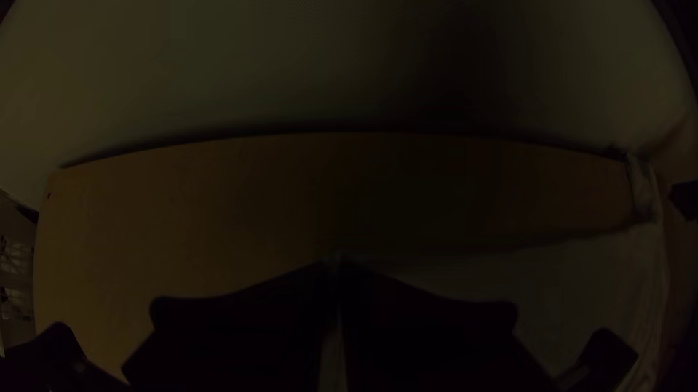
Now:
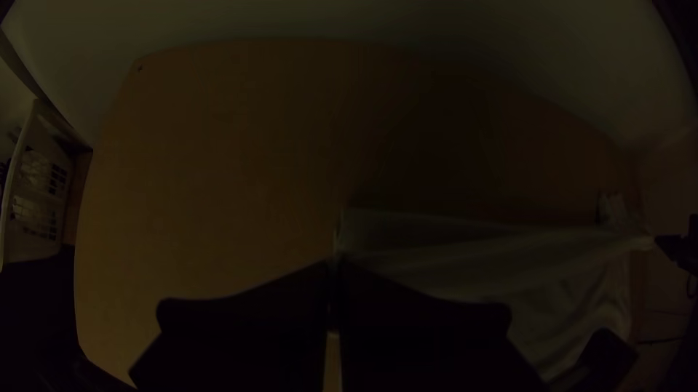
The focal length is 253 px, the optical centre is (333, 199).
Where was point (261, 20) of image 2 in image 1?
[147, 110]
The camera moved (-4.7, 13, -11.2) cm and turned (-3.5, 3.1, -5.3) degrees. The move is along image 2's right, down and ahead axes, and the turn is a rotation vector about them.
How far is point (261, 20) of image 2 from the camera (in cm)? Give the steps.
Same point in image 1: (147, 110)
Lens distortion: too large to triangulate
Estimated depth: about 23.5 cm
